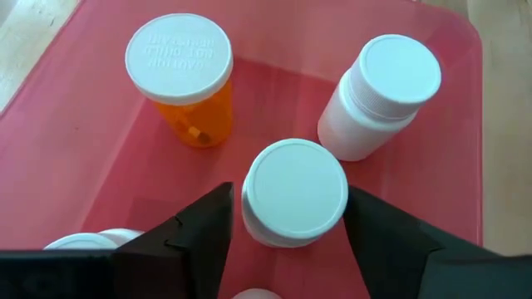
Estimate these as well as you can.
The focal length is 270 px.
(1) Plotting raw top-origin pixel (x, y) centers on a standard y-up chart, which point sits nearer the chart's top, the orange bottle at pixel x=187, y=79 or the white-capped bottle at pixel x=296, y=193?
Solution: the white-capped bottle
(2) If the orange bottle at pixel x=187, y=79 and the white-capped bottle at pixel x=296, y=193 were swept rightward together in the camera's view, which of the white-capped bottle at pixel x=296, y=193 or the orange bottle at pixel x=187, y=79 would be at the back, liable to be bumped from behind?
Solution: the orange bottle
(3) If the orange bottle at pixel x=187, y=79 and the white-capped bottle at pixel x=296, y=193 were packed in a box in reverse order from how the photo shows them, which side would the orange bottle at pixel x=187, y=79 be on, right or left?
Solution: right
